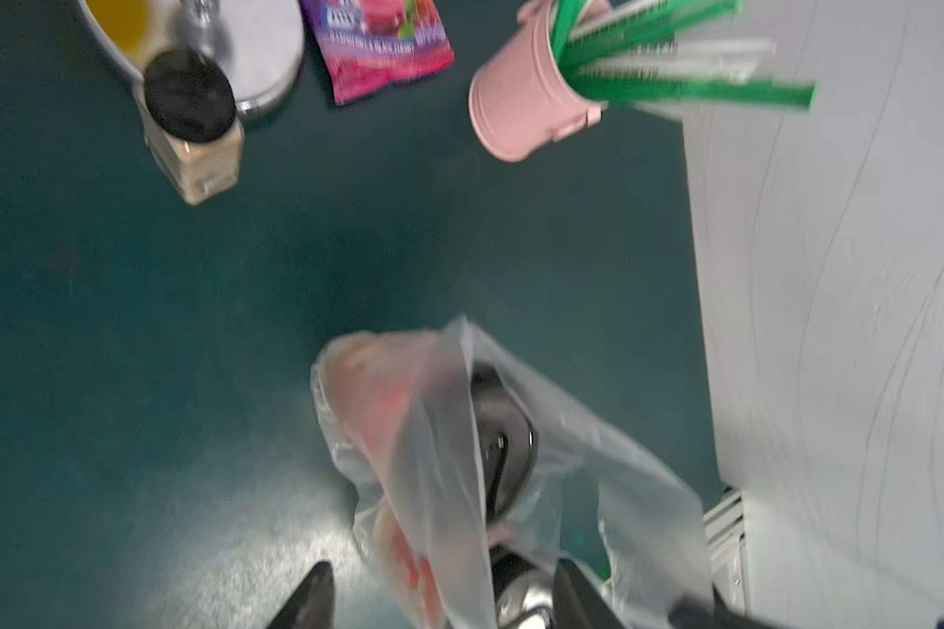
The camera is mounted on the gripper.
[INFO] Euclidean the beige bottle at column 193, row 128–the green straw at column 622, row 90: 29.1 centimetres
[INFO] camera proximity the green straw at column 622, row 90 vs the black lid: the black lid
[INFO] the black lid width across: 4.2 centimetres
